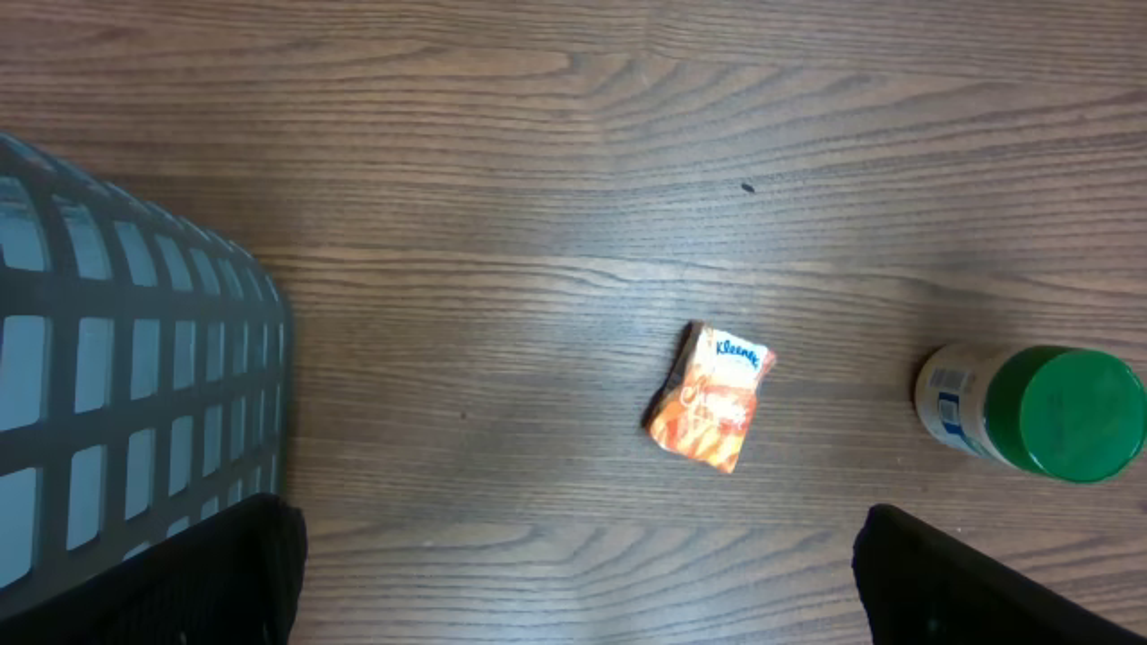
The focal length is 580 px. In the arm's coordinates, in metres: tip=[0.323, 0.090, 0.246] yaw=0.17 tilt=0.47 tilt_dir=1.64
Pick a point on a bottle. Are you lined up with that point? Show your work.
Bottle: at (1036, 405)
Spot straight below the gripper: (552, 385)
Error right in the image ≈ 0.231 m
Error up in the image ≈ -0.001 m
Image right, in the arm's axes = (cos(yaw), sin(yaw)) = (cos(0.17), sin(0.17)) = (0.986, 0.169)
Image up, in the arm's axes = (-sin(yaw), cos(yaw)) = (-0.169, 0.986)
Move = error right × image right + error up × image up = 0.231 × (0.986, 0.169) + (-0.001) × (-0.169, 0.986) = (0.228, 0.038) m
Target = tip + move = (0.323, 0.090) + (0.228, 0.038) = (0.551, 0.128) m
Length of the move = √(0.228² + 0.038²) = 0.231 m
Lined up (within 0.02 m)? 0.231 ≥ 0.02, so no
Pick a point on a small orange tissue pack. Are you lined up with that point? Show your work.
Small orange tissue pack: at (707, 405)
Spot straight below the gripper: (552, 385)
Error right in the image ≈ 0.086 m
Error up in the image ≈ -0.009 m
Image right, in the arm's axes = (cos(yaw), sin(yaw)) = (cos(0.17), sin(0.17)) = (0.986, 0.169)
Image up, in the arm's axes = (-sin(yaw), cos(yaw)) = (-0.169, 0.986)
Move = error right × image right + error up × image up = 0.086 × (0.986, 0.169) + (-0.009) × (-0.169, 0.986) = (0.086, 0.006) m
Target = tip + move = (0.323, 0.090) + (0.086, 0.006) = (0.409, 0.096) m
Length of the move = √(0.086² + 0.006²) = 0.086 m
Lined up (within 0.02 m)? 0.086 ≥ 0.02, so no
